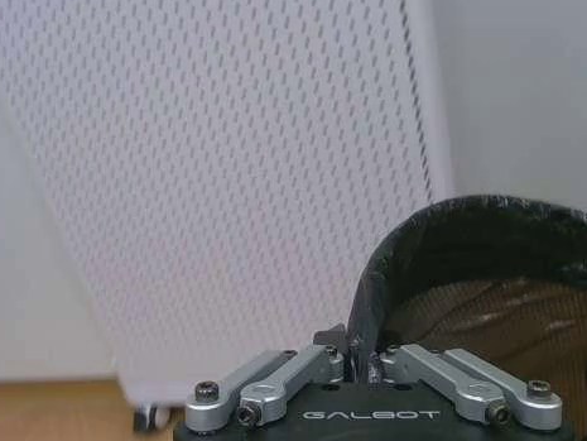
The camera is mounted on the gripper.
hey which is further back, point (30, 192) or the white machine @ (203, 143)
Point (30, 192) is the more distant one.

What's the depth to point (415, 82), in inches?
The camera is 21.0 inches from point (415, 82).

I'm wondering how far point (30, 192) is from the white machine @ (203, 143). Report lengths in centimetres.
About 33.6 centimetres apart.

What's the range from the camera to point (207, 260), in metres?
It's about 0.695 metres away.

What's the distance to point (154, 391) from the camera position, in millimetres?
Roughly 833 millimetres.

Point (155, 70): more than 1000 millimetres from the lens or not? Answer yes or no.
No

